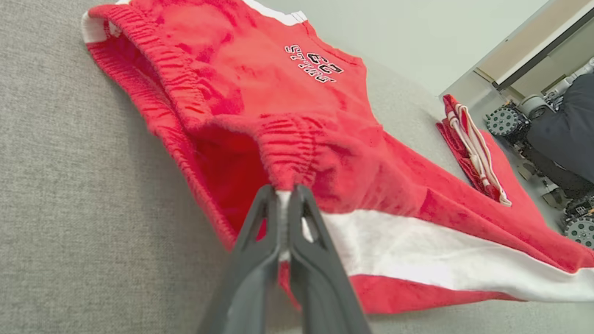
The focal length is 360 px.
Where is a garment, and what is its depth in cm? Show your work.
Position in the image: (407, 215)
Endpoints: (98, 5), (488, 298)
Apparent size = √((488 − 98)² + (298 − 5)²) = 488 px
Actual size ≈ 29.4 cm
Distance = focal length × actual size / apparent size = 360 × 29.4 / 488 = 21.7 cm
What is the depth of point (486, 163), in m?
0.454
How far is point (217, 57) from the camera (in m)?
0.263
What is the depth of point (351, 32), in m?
0.899
